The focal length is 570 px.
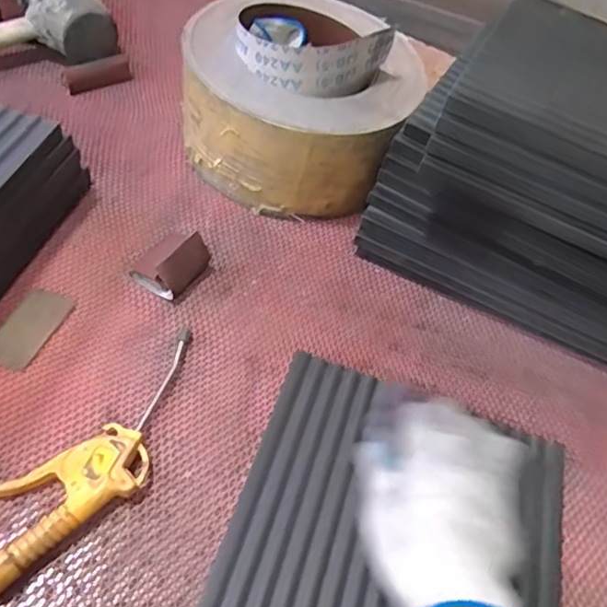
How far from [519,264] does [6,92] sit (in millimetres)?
607

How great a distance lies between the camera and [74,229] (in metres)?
0.56

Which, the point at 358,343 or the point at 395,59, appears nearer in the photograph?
the point at 358,343

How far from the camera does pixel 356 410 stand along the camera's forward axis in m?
0.47

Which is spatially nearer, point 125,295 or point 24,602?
point 24,602

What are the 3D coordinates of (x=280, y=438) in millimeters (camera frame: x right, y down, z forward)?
(-18, 105, 447)

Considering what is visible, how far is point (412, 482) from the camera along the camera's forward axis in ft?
1.28

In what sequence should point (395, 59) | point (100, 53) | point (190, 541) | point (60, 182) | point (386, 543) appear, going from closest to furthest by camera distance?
point (386, 543)
point (190, 541)
point (60, 182)
point (395, 59)
point (100, 53)

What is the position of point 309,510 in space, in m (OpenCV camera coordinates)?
(0.005, 0.151, 0.420)

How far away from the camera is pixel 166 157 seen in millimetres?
628

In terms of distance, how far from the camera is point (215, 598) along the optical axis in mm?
376

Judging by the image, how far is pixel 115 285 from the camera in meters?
0.52

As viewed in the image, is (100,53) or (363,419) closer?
(363,419)

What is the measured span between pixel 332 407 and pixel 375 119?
0.27 metres

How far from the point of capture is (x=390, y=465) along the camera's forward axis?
40.5 cm

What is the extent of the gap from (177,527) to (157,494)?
0.03 m

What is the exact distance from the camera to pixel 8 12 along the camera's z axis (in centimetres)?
69.2

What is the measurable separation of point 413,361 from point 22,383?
1.075 feet

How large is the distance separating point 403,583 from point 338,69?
1.418 feet

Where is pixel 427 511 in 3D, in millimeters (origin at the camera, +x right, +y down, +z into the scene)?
(79, 132, 364)

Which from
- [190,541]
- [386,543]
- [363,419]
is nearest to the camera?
[386,543]

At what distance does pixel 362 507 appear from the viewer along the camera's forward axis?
396 mm

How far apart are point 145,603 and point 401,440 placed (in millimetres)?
203
